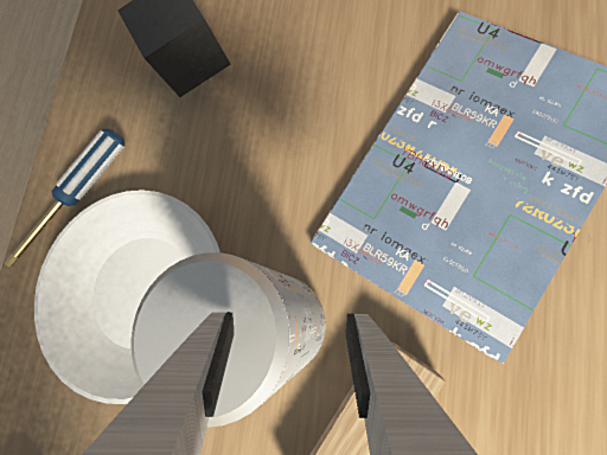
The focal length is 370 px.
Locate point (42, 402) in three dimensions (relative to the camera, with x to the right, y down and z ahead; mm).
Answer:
(-197, 132, 278)

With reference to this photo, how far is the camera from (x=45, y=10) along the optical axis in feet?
4.36

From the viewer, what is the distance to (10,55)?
4.307 ft

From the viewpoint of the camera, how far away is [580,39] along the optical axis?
0.26 m

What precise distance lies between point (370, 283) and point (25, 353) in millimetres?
273

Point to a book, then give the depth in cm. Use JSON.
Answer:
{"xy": [477, 183], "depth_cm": 24.3}

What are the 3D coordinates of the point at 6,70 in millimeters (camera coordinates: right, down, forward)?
(-1047, -554, 1300)

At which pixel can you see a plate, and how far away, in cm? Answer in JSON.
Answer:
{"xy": [109, 286], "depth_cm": 28.4}

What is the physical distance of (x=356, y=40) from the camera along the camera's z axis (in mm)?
295

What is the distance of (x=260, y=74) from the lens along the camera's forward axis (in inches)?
11.98

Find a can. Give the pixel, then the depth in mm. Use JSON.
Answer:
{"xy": [256, 326], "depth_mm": 138}

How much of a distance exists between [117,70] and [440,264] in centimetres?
31.8

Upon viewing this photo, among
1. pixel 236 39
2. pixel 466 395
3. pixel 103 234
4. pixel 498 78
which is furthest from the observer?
pixel 236 39

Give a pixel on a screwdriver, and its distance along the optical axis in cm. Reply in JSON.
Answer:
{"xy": [76, 181], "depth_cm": 29.2}

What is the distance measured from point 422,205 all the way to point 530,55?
0.427 ft

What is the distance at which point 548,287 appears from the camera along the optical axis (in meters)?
0.23

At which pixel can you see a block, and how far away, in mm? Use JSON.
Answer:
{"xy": [174, 42], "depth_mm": 266}

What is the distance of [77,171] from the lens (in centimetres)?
29.2

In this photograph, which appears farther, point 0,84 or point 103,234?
point 0,84

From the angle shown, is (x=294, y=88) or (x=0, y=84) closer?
(x=294, y=88)

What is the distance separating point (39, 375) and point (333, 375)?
22.6cm

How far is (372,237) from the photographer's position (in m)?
0.25
